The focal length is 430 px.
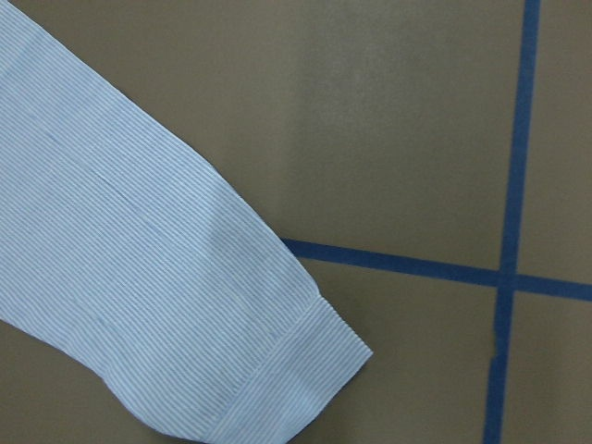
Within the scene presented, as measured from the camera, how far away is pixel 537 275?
0.25m

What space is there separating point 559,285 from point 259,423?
190mm

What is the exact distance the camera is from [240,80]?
0.28m

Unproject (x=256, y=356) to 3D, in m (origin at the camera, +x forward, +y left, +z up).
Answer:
(0.246, 0.023, -0.078)

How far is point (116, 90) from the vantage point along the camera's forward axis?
0.28 meters

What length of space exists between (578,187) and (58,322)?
32.4 cm

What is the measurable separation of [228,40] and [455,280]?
208 mm

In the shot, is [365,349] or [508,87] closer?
[365,349]

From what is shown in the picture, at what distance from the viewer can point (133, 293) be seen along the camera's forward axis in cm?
25.8

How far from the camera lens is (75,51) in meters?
0.28

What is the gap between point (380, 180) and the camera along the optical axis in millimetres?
262

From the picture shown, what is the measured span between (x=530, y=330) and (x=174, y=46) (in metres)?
0.28

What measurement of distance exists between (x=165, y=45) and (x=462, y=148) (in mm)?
201

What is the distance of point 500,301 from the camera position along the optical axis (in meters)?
0.25

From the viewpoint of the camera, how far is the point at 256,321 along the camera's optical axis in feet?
0.82

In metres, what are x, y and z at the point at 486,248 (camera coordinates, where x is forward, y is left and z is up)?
(0.254, -0.112, -0.016)

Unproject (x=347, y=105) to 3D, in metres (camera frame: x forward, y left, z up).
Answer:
(0.269, -0.032, 0.072)

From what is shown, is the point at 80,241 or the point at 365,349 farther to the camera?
the point at 80,241

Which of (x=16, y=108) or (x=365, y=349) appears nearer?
(x=365, y=349)

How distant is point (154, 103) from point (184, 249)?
98 mm

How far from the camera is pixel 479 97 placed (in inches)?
10.42
